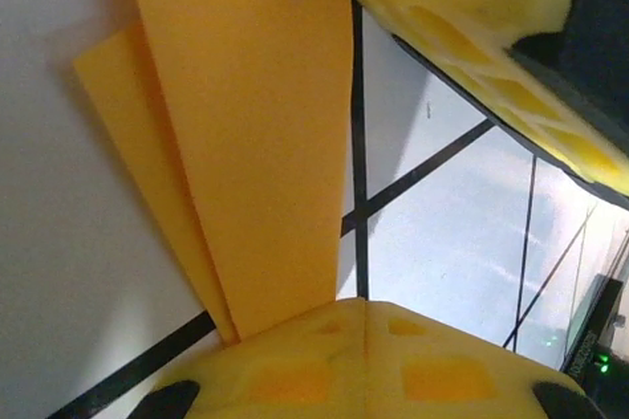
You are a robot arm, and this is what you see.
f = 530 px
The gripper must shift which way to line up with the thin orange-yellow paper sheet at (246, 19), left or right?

It's left for the thin orange-yellow paper sheet at (246, 19).

